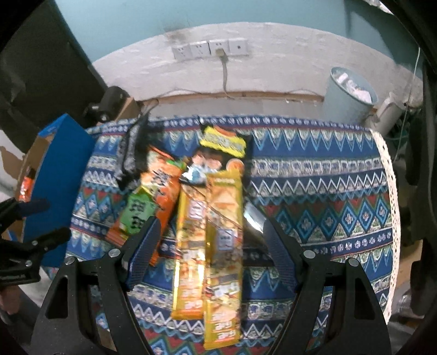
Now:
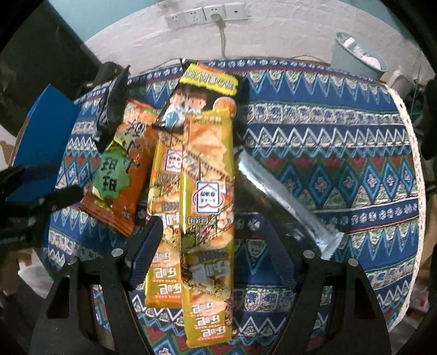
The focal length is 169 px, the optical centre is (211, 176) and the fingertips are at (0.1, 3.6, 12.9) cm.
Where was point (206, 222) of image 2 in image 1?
[224, 256]
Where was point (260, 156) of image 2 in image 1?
[260, 204]
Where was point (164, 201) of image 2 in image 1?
[190, 240]
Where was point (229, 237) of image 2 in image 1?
[239, 266]
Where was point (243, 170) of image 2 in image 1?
[247, 216]
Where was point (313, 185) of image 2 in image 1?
[300, 225]
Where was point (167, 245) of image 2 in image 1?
[191, 272]
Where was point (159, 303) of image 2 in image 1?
[182, 316]
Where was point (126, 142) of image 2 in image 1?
[153, 189]
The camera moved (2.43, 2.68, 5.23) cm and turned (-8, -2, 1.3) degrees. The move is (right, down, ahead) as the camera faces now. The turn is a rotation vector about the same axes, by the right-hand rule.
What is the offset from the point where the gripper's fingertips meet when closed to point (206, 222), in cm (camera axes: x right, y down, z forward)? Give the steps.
Match in image 1: (224, 256)
Lens distortion: small
Corrected for the turn = (224, 256) rotated by (8, 2, -1.3) degrees = (231, 229)
Disparity in x = 231 - 206 = 25 px
Pixels from centre = 231 - 211 = 20 px
Depth = (focal length * move right - pixels from centre * move ahead) / disparity = (169 * 2.43 - 20 * 5.23) / 25 = (410.67 - 104.6) / 25 = 306.07 / 25 = 12.2 cm
Right of the camera = (x - centre x) * depth / focal length = (206 - 211) * 12.2 / 169 = -0.4 cm
Down from the camera = (y - centre y) * depth / focal length = (222 - 176) * 12.2 / 169 = 3.3 cm
From the fingertips = (right, down, depth) - fingertips = (-0.4, 3.3, 12.2) - (0.1, 3.6, 12.9) = (-0.5, -0.3, -0.7) cm
Is that point where the fingertips would close? yes
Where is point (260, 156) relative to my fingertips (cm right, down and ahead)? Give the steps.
Match in image 1: (260, 204)
Lens distortion: too large to triangulate
Estimated depth ~ 17.6 cm
Right of the camera ~ 5.3 cm
Down from the camera ~ -2.2 cm
From the fingertips = (right, down, depth) - fingertips = (5.3, -2.2, 17.6) - (0.1, 3.6, 12.9) = (5.2, -5.8, 4.7) cm
Is that point where the fingertips would close? no
